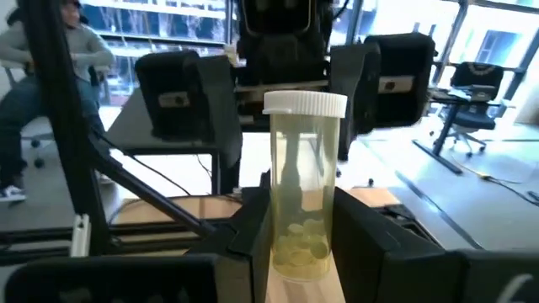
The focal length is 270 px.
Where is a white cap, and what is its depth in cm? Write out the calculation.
Location: (285, 102)
Edges: (263, 101), (346, 105)
Size in the image = sqrt((346 - 263)**2 + (105 - 101)**2) = 83 px
Physical size ~ 2.7 cm
Distance from the camera = focal length * physical size / size in the image = 270 * 2.7 / 83 = 8.8 cm
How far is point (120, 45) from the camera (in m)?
3.058
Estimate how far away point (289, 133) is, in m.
0.089
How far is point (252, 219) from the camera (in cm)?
7.7
